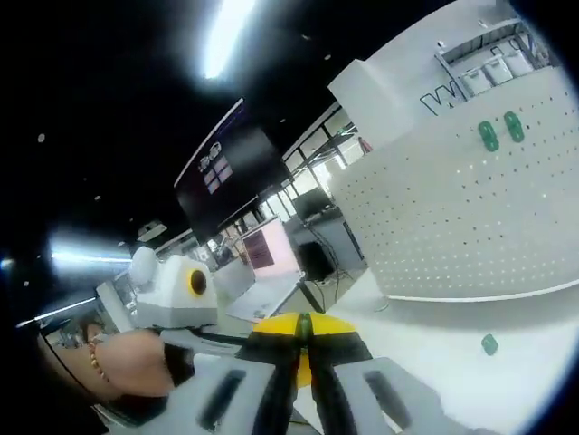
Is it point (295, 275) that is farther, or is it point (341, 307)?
point (295, 275)

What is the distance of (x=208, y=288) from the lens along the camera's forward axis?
0.155 metres

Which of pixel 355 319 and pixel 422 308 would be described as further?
pixel 355 319

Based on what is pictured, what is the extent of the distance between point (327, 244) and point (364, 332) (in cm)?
240.6

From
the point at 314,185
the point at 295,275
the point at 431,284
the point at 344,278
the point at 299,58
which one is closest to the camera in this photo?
the point at 431,284

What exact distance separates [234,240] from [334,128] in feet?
11.581

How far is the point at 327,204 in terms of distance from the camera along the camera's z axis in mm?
2947

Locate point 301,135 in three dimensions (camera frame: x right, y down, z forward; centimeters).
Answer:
(-0.5, -213.3, 435.6)

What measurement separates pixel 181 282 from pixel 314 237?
9.286 feet

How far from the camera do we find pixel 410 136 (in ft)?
0.832

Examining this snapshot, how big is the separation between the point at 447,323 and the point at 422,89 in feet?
9.003

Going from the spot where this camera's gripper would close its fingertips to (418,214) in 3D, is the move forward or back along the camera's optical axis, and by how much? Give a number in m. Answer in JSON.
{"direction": "forward", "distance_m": 0.182}

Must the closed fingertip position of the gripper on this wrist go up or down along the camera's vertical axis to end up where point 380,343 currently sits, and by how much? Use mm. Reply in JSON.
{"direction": "down", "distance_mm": 214}

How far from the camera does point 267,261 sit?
2.656 ft

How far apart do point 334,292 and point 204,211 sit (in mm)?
2045

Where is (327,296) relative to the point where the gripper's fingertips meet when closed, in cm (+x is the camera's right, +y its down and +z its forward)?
(31.1, 89.3, 219.6)

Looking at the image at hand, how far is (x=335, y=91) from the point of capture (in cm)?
249.9

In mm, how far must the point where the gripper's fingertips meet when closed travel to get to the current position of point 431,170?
276

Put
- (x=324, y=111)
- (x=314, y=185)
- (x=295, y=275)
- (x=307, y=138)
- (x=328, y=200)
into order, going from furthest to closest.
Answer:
(x=314, y=185)
(x=307, y=138)
(x=324, y=111)
(x=328, y=200)
(x=295, y=275)

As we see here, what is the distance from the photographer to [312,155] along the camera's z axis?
4.564 m

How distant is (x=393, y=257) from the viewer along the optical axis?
1.325ft

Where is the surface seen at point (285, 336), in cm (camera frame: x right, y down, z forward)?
(-0.7, 5.1, 7.5)

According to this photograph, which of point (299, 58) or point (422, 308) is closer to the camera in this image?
point (422, 308)

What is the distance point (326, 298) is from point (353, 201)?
2.120 meters

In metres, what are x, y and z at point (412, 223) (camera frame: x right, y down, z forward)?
(0.213, 0.001, 0.329)

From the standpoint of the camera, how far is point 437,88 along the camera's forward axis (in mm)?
1517

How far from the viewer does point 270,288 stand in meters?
0.739
